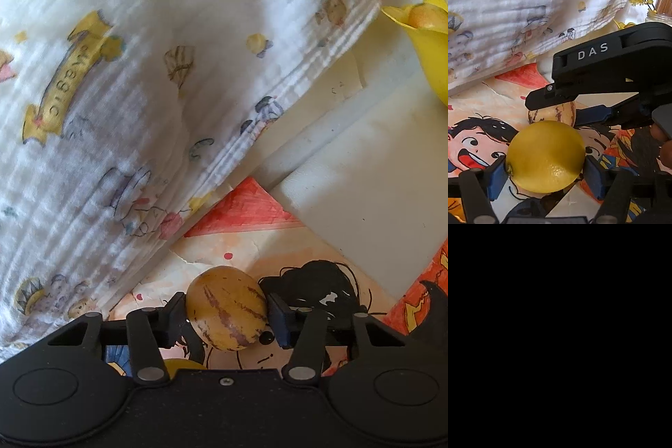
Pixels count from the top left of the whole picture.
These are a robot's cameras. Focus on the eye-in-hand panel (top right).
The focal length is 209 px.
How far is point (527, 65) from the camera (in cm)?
29.4
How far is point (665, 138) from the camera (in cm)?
13.2
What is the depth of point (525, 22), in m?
0.182
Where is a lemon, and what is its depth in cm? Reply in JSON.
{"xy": [546, 156], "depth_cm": 13.1}
